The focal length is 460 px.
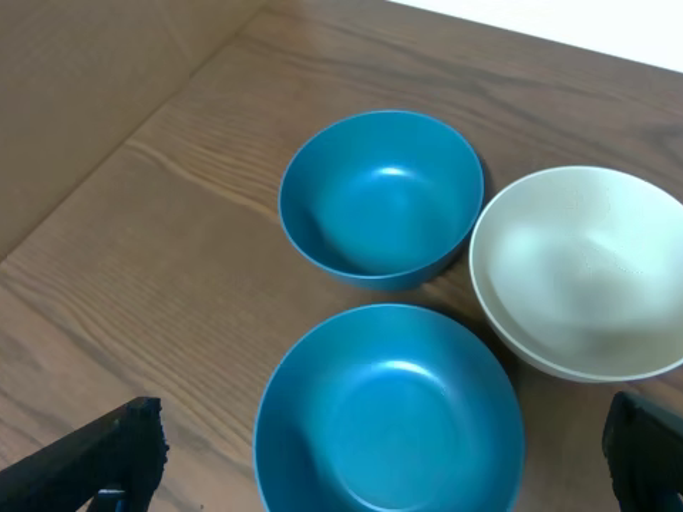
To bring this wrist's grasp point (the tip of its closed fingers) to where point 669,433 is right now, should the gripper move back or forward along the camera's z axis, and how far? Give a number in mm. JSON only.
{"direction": "back", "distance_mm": 24}

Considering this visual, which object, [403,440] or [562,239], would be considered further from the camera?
[562,239]

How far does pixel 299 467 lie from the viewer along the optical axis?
322 mm

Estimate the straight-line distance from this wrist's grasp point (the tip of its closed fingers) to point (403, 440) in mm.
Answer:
261

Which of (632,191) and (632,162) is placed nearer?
(632,191)

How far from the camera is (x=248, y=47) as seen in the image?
606mm

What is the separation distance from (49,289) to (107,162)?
159 millimetres

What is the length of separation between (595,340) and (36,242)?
0.546m

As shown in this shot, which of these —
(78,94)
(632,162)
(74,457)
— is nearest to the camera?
(74,457)

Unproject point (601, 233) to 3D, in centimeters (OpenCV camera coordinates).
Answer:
(21.9, -1.9, 37.4)

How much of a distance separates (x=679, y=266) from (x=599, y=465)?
0.510ft

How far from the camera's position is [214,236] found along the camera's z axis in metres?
0.464

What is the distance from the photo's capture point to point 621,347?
0.332 meters

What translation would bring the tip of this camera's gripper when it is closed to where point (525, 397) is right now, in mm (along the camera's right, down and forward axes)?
(132, 72, 241)

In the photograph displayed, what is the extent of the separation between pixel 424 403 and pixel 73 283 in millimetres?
356

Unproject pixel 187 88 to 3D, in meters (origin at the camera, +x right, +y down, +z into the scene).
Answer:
(-0.190, -0.207, 0.585)

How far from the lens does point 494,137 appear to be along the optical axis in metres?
0.461

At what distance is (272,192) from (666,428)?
0.436m

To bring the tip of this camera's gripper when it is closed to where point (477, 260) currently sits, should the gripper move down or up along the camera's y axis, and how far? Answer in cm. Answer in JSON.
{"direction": "up", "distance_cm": 3.0}

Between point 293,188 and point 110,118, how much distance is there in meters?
0.264

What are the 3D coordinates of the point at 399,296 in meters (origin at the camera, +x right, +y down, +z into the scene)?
(0.050, 0.035, 0.396)

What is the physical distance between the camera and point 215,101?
1.851ft

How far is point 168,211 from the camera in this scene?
49.2 centimetres

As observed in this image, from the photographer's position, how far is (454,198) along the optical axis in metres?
0.417

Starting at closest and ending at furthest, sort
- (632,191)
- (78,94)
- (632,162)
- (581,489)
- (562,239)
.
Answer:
1. (581,489)
2. (632,191)
3. (562,239)
4. (632,162)
5. (78,94)

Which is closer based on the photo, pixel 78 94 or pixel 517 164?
pixel 517 164

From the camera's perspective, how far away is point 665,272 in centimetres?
33.4
